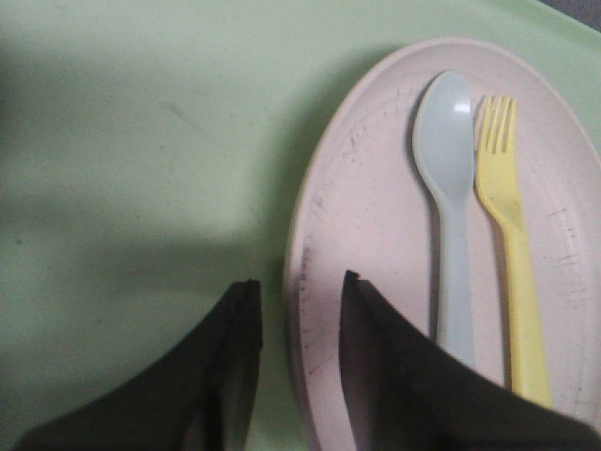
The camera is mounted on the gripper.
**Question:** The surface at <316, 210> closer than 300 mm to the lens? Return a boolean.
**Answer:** true

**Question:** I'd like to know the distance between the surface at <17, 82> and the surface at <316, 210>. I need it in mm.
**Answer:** 89 mm

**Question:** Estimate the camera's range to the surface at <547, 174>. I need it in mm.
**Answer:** 225 mm

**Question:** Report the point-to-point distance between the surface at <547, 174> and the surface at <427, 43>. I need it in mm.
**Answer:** 103 mm

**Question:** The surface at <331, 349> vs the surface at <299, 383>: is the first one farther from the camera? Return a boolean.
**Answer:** true

